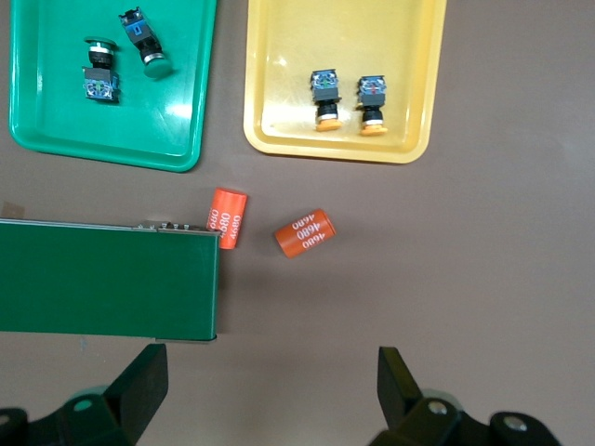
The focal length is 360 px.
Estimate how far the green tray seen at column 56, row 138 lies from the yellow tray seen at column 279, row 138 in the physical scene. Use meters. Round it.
0.32 m
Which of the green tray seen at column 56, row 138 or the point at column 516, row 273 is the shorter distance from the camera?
the green tray seen at column 56, row 138
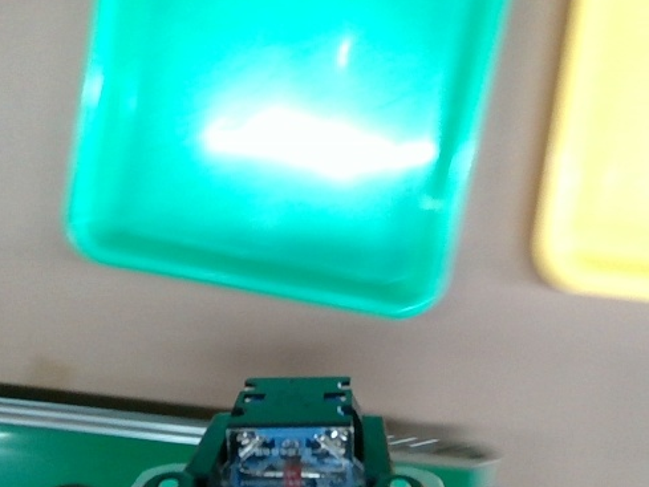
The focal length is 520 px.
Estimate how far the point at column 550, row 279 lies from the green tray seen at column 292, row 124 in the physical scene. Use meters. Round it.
0.22 m
